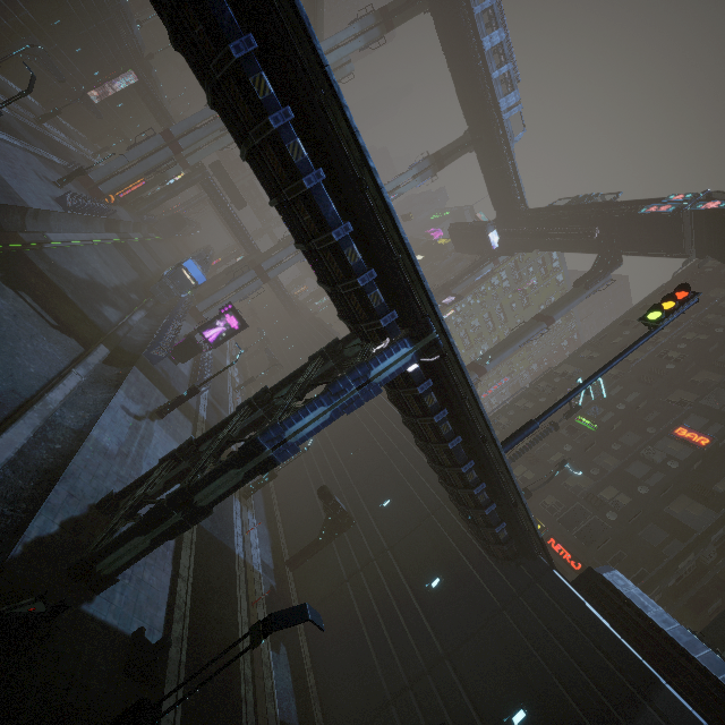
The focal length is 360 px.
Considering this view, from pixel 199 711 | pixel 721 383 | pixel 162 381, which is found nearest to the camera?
pixel 199 711

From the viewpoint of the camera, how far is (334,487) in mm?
26578

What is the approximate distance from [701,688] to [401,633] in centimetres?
1072

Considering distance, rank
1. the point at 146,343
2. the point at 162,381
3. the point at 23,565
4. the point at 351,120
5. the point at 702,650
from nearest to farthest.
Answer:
the point at 351,120, the point at 23,565, the point at 702,650, the point at 162,381, the point at 146,343

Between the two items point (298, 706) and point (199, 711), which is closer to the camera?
point (199, 711)

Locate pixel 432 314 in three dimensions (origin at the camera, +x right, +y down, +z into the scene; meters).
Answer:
(2.03, -1.41, 10.59)

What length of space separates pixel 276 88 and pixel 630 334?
42180 mm

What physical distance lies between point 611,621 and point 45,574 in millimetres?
18950

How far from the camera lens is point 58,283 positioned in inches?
845

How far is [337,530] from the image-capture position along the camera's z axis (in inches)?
893

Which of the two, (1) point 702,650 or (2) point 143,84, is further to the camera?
(2) point 143,84

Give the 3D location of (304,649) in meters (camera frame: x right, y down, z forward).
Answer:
(-2.90, 14.30, 18.05)

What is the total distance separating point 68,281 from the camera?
22.8 meters

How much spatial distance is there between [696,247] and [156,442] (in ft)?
147

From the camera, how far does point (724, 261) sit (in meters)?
29.3

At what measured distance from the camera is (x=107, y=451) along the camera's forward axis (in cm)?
1410

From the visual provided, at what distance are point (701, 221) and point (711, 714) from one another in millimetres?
34897

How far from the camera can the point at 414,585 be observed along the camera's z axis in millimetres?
18516

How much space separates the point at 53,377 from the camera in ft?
51.9

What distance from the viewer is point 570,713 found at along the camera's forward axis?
12.4 m

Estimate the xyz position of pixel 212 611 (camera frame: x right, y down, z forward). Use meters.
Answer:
(-5.70, 9.44, 13.77)

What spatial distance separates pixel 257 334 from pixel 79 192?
38273mm
